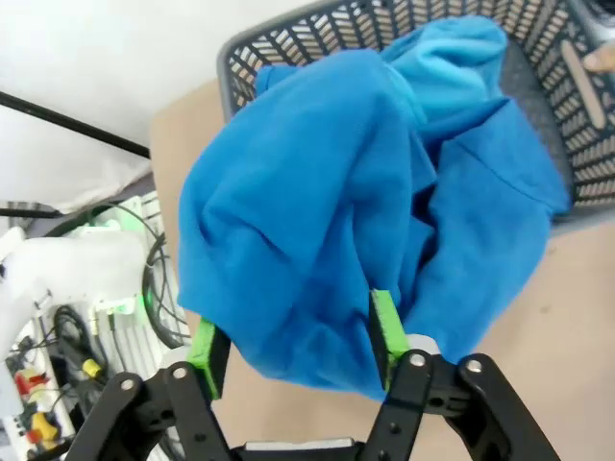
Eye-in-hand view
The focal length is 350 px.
**How far apart, point to point, are the point at column 432, row 254 and the point at column 358, row 44 (cm)? Reply in plain English.**
Somewhere around 22.8 centimetres.

**How far apart, point to point, are the blue shirt at column 316, row 191 and the point at column 454, row 348 (cm)? Reply in plain English.**
Somewhere around 11.3 centimetres.

**How far apart, point to point, are the point at column 351, row 263 and the point at column 412, row 419 (cm)? Reply in plain English.**
Somewhere around 9.3 centimetres.

**How far apart, point to point, are the point at column 57, row 351 and the point at column 178, row 138 (cm)? Reply in plain English.**
Somewhere around 65.8 centimetres.

**camera to the blue shirt at column 316, row 191 distance pls
In cm, please. Reply in plain English.**
About 14.6 centimetres.

**quick check: the point at column 178, row 138 or the point at column 454, row 348 closer to cam? Reply in plain English.**
Looks like the point at column 454, row 348.

**Could you estimate how far the point at column 57, row 351 is from the camera (cm)? Reply in plain English.**
I'd say 67.7 centimetres.

**depth of the point at column 358, row 44
In cm, please. Reply in plain English.**
Depth: 29.7 centimetres.

